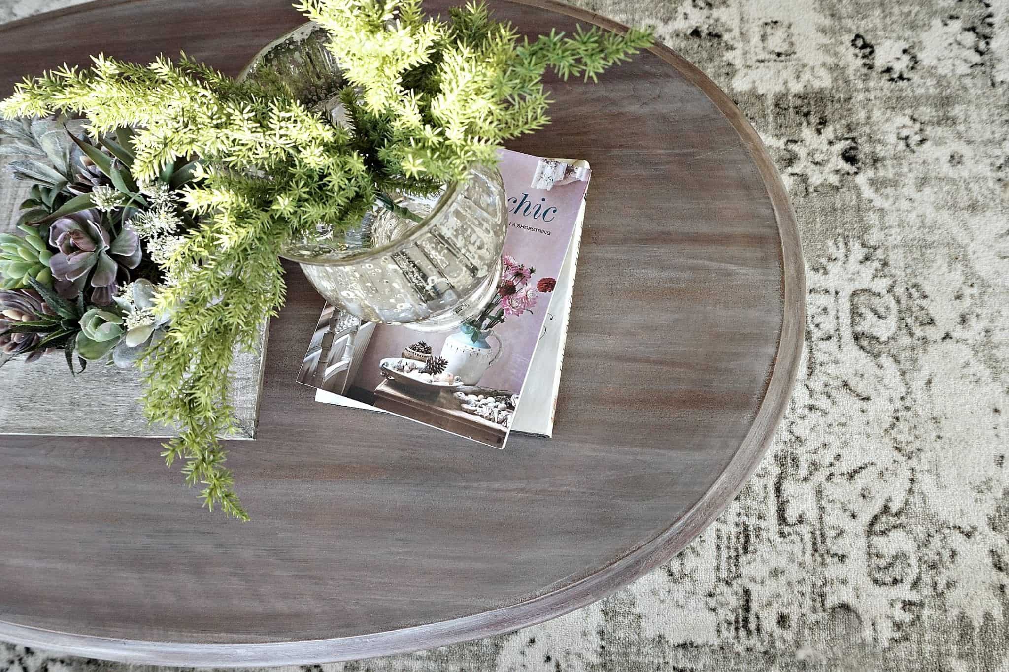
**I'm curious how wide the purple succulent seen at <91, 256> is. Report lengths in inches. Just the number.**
3.2

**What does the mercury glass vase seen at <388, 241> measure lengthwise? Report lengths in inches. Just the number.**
10.3

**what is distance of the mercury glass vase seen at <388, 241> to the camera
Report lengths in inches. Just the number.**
25.9

